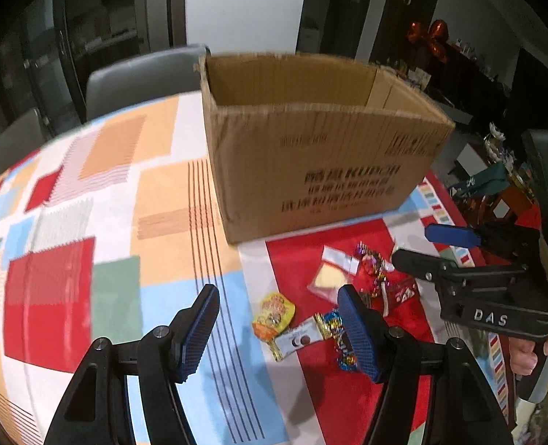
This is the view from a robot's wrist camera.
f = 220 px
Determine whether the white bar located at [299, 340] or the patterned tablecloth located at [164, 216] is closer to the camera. the white bar
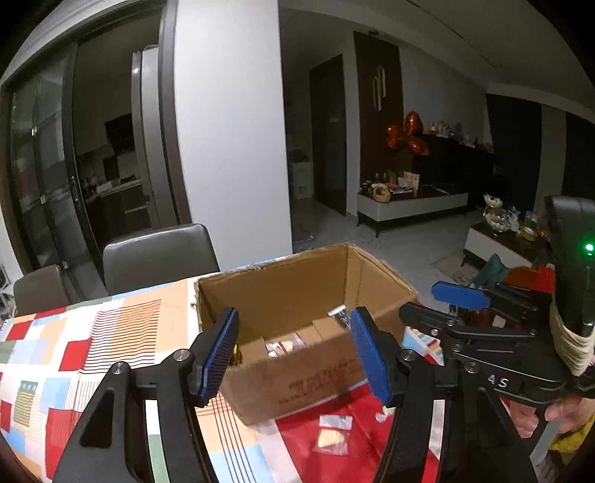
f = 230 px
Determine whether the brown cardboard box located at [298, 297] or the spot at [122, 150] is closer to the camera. the brown cardboard box located at [298, 297]
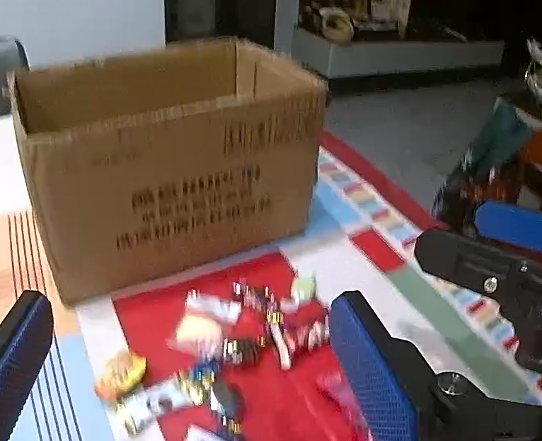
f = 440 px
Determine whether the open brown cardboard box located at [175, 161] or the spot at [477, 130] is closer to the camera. the open brown cardboard box located at [175, 161]
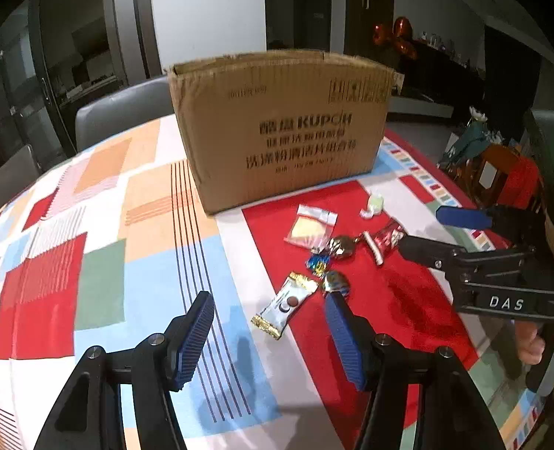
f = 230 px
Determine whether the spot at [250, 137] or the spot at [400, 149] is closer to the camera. the spot at [250, 137]
